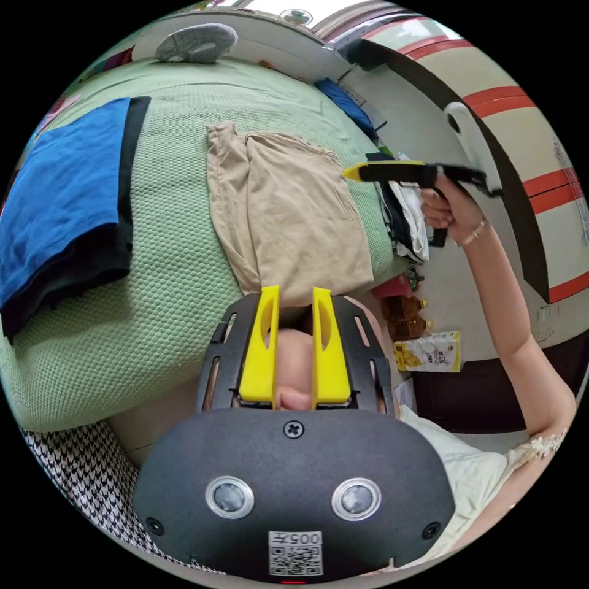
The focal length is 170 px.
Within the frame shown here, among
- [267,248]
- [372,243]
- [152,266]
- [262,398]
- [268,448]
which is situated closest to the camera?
[268,448]

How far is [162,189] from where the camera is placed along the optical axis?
17.5cm

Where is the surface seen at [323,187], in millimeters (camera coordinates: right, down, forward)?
(59, -249, 341)

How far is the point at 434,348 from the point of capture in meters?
1.020

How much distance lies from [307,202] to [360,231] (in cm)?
15.1

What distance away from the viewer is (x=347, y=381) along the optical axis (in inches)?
2.69

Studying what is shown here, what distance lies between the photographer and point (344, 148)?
482 mm

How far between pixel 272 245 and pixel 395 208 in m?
0.471

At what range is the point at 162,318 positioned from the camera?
6.79 inches

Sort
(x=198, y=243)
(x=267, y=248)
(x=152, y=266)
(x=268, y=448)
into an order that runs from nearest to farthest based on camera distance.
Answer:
1. (x=268, y=448)
2. (x=152, y=266)
3. (x=198, y=243)
4. (x=267, y=248)

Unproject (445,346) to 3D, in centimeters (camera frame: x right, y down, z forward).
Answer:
(106.4, 34.8, 94.5)

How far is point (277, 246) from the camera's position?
0.252 m

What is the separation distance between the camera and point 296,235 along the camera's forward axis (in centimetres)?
27.4

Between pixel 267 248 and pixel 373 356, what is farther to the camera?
pixel 267 248

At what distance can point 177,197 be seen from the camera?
0.616 feet

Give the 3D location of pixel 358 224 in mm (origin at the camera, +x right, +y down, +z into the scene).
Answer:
(144, -172, 371)

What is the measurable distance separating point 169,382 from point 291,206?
0.336m

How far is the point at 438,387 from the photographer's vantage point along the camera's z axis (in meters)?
1.267

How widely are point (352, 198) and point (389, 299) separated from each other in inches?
42.30

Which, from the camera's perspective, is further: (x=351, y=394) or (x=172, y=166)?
(x=172, y=166)

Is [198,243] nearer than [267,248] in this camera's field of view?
Yes

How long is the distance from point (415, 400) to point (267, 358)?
2.266 meters

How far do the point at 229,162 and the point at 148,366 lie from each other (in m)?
0.333
